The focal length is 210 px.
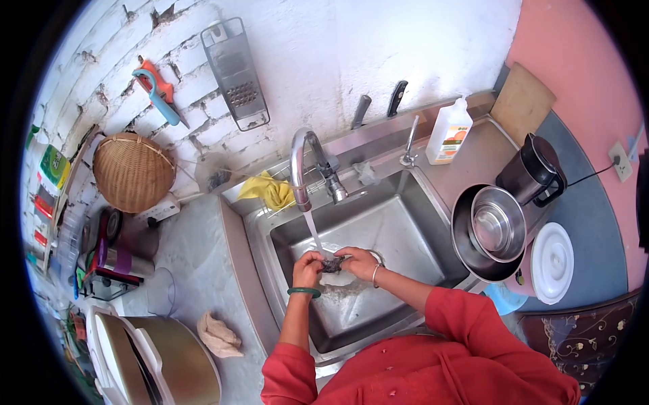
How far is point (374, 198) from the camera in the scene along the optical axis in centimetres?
83.8

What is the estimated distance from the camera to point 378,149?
71.4cm

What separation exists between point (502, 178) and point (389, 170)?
0.464 meters

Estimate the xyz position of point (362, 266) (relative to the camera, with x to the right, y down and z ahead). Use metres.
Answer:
(0.056, 0.145, 0.444)

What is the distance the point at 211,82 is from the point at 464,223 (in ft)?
2.518

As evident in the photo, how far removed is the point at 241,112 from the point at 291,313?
0.427 m

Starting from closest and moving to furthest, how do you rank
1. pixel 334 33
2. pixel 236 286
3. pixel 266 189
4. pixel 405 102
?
pixel 334 33, pixel 236 286, pixel 266 189, pixel 405 102

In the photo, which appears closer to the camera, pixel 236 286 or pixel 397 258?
pixel 236 286

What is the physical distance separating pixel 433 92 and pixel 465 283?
64.7 centimetres

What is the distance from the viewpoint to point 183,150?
40.0 cm

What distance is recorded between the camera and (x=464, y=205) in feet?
1.822

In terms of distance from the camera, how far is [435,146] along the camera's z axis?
23.78 inches

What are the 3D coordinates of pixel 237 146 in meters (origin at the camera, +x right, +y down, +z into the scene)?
(-0.264, -0.145, 0.489)

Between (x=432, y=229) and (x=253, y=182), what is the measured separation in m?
0.622

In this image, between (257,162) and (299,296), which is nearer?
(299,296)

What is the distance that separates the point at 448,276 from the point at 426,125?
23.22 inches

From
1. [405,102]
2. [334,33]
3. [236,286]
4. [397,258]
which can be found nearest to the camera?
[334,33]

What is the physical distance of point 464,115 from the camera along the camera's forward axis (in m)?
0.475

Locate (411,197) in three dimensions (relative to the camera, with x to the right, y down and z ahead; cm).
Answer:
(28.5, -1.5, 76.9)

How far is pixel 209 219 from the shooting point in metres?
0.501

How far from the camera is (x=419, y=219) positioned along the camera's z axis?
2.540 ft

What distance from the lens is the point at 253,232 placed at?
63.1cm
